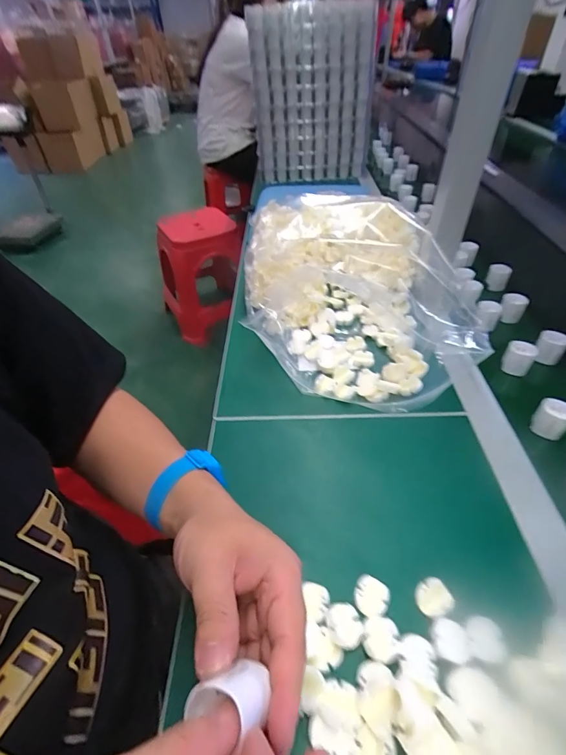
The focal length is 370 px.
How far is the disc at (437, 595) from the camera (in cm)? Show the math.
Opposite edges: (421, 581), (445, 616)
True size ≈ 3.3 cm
Size in pixels = √((445 − 421)² + (616 − 581)²) = 42 px
Distance = focal length × true size / size in pixels = 370 × 3.3 / 42 = 29.1 cm
